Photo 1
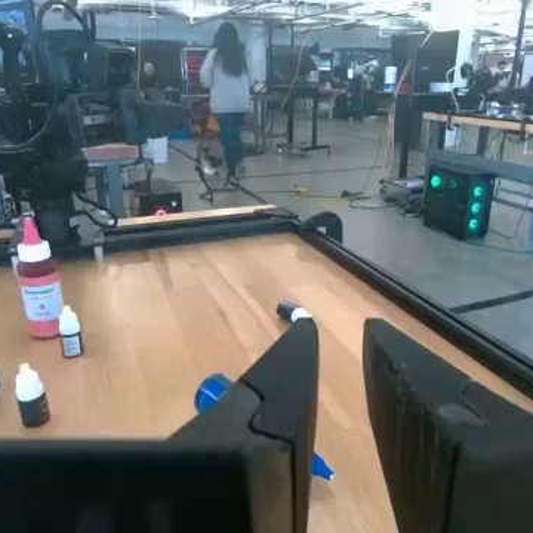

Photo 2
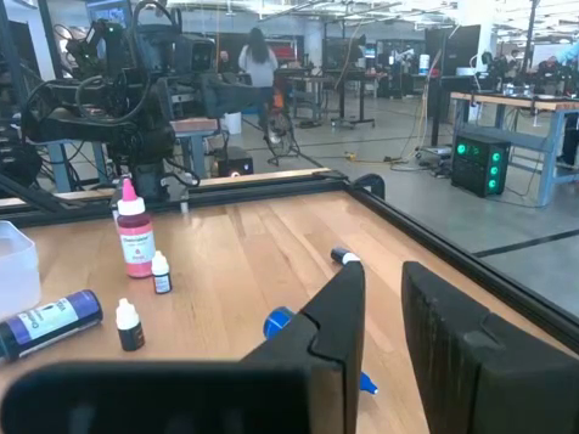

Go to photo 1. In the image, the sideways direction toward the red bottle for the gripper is left.
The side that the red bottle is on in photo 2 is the left.
